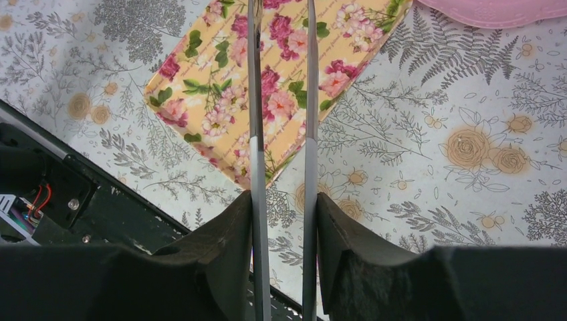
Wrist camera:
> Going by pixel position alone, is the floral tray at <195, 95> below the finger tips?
no
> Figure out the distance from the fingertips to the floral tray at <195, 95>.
~0.270m
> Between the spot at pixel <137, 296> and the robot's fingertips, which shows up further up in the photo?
the robot's fingertips
